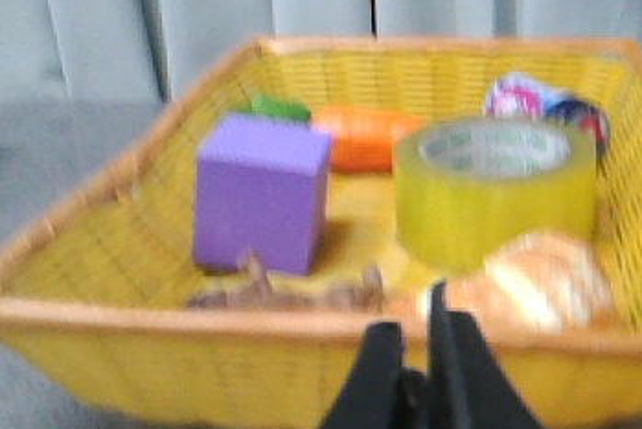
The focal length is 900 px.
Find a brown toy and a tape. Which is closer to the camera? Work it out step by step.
Brown toy: at (254, 297), depth ≈ 37.5 cm
Tape: at (479, 179), depth ≈ 44.9 cm
Depths: 37.5 < 44.9
Closer to the camera: brown toy
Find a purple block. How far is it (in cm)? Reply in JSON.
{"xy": [262, 168], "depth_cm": 44.3}
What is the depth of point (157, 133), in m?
0.519
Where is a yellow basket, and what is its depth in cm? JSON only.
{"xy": [87, 289], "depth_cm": 38.3}
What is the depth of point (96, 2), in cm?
79.0
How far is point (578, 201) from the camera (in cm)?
46.1
